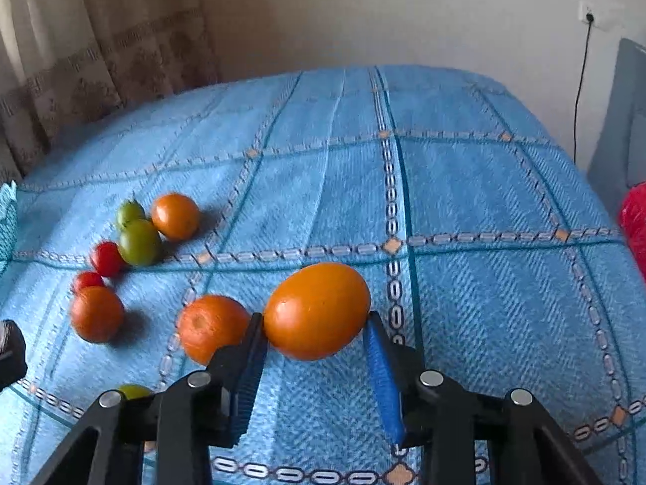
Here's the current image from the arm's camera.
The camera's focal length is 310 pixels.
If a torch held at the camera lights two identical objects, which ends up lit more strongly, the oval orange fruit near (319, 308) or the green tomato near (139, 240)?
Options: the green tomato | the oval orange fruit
the oval orange fruit

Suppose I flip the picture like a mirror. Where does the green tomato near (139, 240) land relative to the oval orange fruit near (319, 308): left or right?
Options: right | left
right

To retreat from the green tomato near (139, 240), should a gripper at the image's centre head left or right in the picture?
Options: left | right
right

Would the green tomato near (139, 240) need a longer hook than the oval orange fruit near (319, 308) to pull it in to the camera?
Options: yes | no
yes

